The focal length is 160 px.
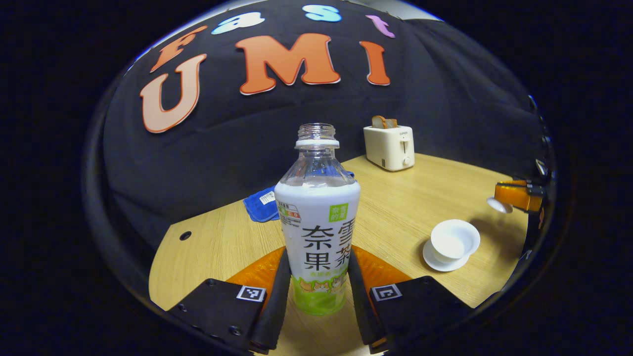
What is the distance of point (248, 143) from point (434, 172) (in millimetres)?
673

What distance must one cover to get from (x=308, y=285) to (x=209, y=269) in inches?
11.51

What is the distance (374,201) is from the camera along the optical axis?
0.40m

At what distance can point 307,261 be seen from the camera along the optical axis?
0.10 meters

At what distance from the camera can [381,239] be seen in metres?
0.27

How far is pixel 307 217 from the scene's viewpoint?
8.6 cm

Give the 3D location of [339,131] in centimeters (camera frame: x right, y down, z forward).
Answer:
(8.7, -23.4, 61.9)

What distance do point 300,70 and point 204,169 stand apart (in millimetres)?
530

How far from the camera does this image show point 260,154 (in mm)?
522

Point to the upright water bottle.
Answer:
(319,223)

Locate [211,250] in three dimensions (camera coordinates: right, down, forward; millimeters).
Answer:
(-270, 200, 299)

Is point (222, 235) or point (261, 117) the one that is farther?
point (261, 117)

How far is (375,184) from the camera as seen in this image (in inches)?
19.09

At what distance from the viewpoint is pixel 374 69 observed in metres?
0.53

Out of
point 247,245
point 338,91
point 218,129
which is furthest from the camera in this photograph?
point 338,91

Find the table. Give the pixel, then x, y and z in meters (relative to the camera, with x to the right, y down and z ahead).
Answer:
(420, 187), at (0.308, 0.022, 0.402)

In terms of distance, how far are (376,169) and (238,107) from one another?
0.57 m

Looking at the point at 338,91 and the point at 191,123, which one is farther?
the point at 338,91

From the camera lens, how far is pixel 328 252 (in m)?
0.10
